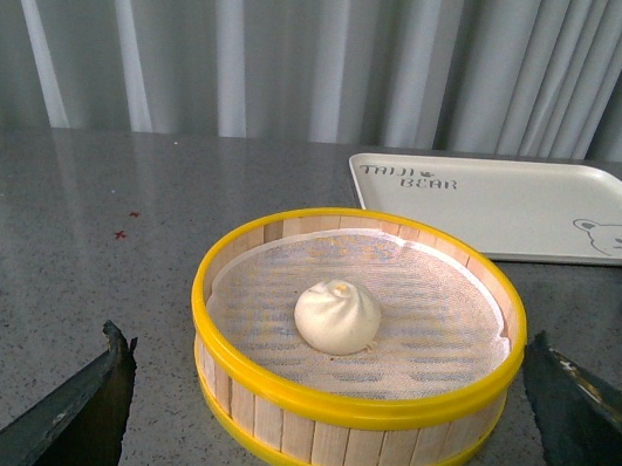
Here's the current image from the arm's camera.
Move the end effector until it points at the steamer at column 261, row 408 — how far in each direction, sideways and vertical?
1. left: 19 millimetres / down: 119 millimetres
2. left: 19 millimetres / up: 119 millimetres
1
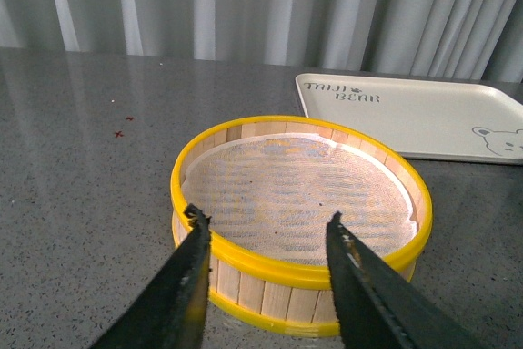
Move the end effector until it points at the bamboo steamer at column 268, row 291 — how far in each direction, sideways and vertical?
1. right: 16 millimetres / up: 124 millimetres
2. right: 16 millimetres / down: 124 millimetres
2
